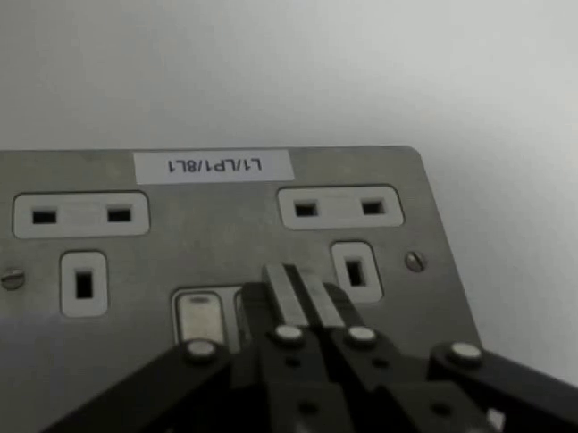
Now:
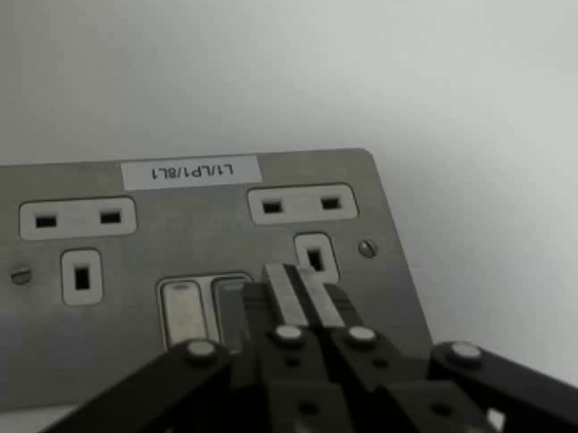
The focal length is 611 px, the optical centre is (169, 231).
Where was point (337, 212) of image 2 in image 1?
[380, 217]
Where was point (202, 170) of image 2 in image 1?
[226, 164]
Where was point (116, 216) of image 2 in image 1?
[126, 214]
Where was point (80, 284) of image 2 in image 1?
[82, 292]
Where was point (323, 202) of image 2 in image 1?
[364, 206]
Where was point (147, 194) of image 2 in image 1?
[163, 189]
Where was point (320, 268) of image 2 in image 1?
[360, 282]
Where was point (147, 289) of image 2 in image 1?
[160, 301]
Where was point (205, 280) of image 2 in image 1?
[228, 292]
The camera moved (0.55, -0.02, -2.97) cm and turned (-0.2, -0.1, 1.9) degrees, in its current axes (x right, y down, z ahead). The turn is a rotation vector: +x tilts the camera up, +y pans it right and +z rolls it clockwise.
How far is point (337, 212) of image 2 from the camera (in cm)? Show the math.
Same point in image 1: (380, 217)
Lens distortion: small
Corrected for the turn = (380, 217) rotated by (0.2, 0.1, -1.9) degrees = (381, 208)
Shift in x = 381 - 337 = 44 px
Pixels from centre = 381 - 169 = 212 px
Depth = (focal length · move right - pixels from centre · move ahead) / shift = (611 · 0.55 - 212 · (-2.97)) / 44 = (336.05 - (-629.64)) / 44 = 965.69 / 44 = 21.9 cm
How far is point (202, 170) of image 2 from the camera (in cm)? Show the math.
Same point in image 1: (226, 164)
Lens distortion: small
Corrected for the turn = (226, 164) rotated by (0.2, 0.1, -1.9) degrees = (225, 160)
Shift in x = 225 - 202 = 23 px
Pixels from centre = 225 - 169 = 56 px
Depth = (focal length · move right - pixels from centre · move ahead) / shift = (611 · 0.55 - 56 · (-2.97)) / 23 = (336.05 - (-166.32)) / 23 = 502.37 / 23 = 21.8 cm
